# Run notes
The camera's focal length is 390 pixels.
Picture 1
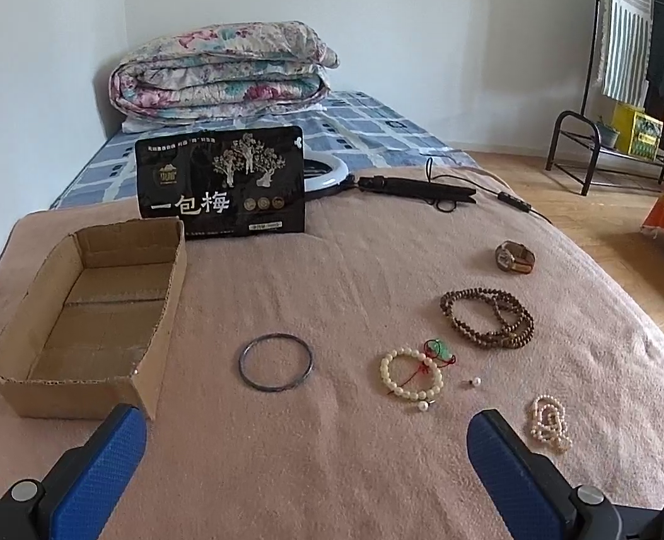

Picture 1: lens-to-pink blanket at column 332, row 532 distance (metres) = 0.23
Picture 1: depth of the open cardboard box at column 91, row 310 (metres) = 0.40
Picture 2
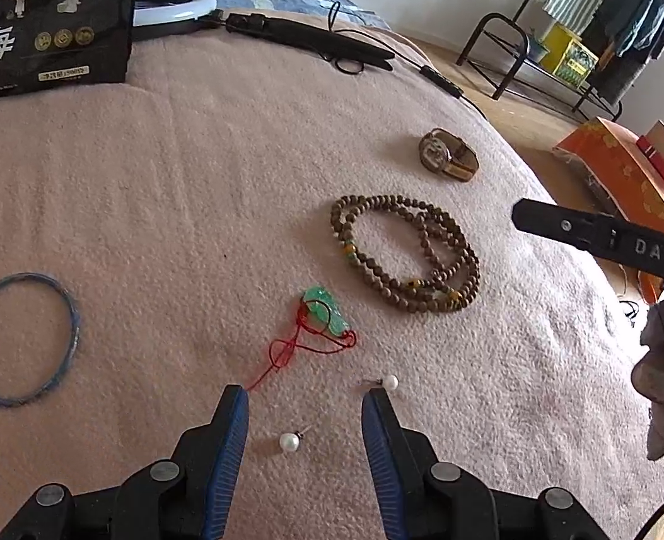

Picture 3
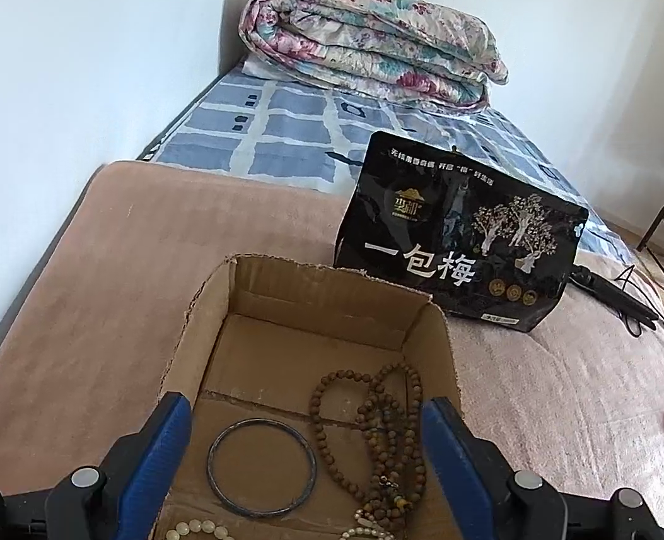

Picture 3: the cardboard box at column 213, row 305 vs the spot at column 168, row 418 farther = cardboard box at column 213, row 305
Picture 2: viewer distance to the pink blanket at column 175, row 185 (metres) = 0.23
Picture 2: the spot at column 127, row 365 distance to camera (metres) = 0.16
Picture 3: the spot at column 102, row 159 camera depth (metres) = 0.41
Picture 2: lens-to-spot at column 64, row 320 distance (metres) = 0.16
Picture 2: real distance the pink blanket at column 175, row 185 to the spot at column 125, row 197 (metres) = 0.03
